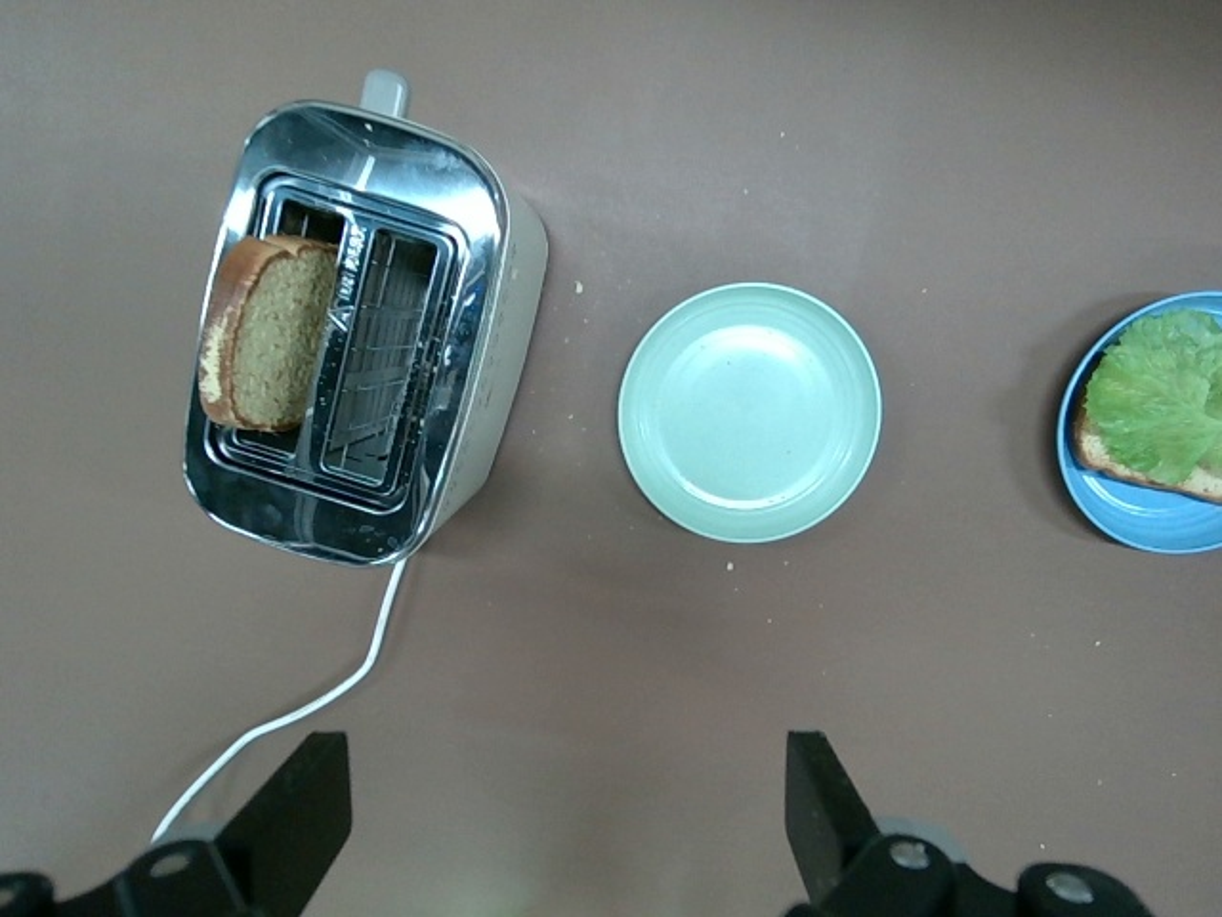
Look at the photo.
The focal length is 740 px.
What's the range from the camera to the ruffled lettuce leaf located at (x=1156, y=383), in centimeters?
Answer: The ruffled lettuce leaf located at (x=1156, y=383) sits about 53.8 cm away.
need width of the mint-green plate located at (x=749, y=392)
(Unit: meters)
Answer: Around 0.198 m, I'd say.
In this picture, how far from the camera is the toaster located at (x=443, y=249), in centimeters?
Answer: Somewhere near 39.2 cm.
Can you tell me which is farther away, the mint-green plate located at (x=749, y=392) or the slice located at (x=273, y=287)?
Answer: It's the mint-green plate.
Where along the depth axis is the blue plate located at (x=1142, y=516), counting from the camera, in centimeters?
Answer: 57.7 cm from the camera.
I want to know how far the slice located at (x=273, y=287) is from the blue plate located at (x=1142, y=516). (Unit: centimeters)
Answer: approx 63.5 cm
